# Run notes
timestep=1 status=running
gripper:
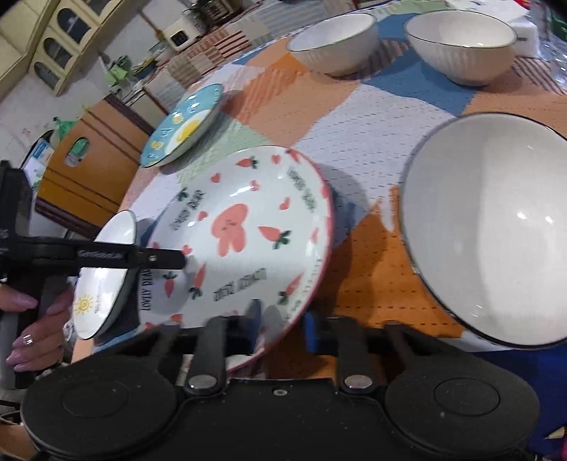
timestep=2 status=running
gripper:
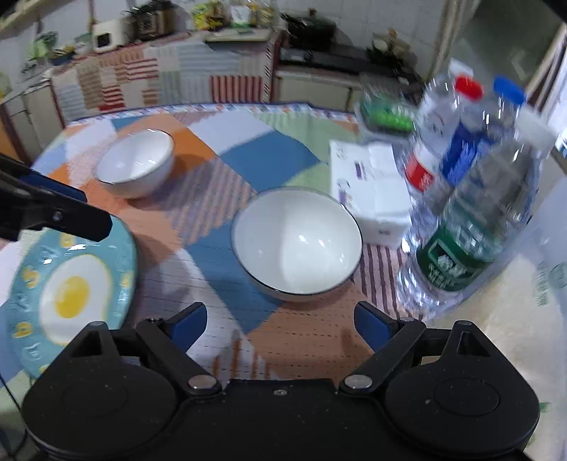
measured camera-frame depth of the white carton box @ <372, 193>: 28.5 cm
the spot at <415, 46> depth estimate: 102.0 cm
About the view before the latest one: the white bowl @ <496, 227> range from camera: 12.0 cm
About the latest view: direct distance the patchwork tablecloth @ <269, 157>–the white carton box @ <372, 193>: 18.3 cm
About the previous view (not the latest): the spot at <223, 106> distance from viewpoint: 40.3 cm
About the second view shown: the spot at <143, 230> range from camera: 30.6 cm
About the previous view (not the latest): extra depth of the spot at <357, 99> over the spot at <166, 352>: 16.9 cm
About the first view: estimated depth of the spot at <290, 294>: 15.6 cm
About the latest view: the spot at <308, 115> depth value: 47.9 cm
